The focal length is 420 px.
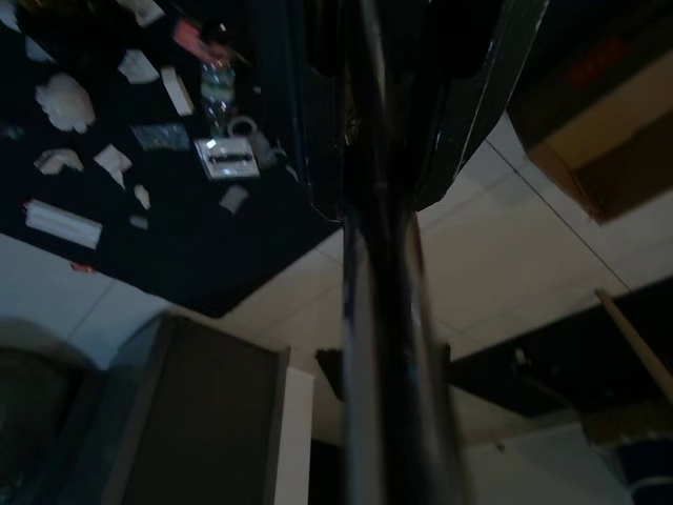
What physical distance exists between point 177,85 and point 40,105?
0.31m

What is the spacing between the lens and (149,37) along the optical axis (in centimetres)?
76.4

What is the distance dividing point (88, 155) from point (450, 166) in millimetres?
1081

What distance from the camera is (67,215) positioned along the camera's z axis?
1.10m

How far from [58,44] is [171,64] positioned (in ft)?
0.63

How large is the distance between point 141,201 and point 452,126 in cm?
113.0

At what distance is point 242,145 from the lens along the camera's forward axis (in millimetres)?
919

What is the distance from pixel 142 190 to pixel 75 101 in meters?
0.27

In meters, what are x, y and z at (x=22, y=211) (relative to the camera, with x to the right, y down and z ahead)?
(-0.837, -0.116, 1.102)

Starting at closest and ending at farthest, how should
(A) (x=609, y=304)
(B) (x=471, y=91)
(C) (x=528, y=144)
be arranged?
(B) (x=471, y=91) → (C) (x=528, y=144) → (A) (x=609, y=304)

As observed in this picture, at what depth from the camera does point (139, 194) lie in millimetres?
1043

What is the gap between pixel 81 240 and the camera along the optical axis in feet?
3.86

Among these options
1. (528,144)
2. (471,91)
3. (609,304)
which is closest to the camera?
(471,91)

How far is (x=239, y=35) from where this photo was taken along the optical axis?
29.81 inches

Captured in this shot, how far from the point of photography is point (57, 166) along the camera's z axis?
37.90 inches

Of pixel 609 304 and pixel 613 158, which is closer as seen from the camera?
pixel 613 158

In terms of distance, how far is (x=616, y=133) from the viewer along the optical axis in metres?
0.90

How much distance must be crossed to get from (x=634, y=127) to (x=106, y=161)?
1167mm

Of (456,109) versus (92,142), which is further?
(92,142)

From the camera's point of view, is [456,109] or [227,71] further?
[227,71]

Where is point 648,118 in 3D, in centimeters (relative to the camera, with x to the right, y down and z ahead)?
(64.9, -28.8, 87.4)

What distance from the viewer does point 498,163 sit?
3.194 feet

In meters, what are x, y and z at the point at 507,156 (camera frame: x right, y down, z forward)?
(0.386, -0.228, 0.954)
